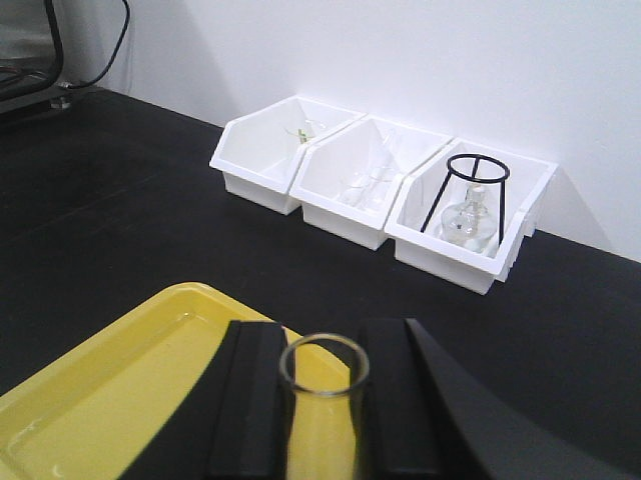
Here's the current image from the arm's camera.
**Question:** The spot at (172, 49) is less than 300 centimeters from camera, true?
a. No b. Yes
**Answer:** b

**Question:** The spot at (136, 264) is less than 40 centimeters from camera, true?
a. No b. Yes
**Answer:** a

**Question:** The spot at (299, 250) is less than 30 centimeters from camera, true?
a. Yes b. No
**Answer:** b

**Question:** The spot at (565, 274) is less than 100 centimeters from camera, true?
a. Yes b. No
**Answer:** a

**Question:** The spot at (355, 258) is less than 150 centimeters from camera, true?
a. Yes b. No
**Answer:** a

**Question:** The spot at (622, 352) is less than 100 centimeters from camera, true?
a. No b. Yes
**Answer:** b

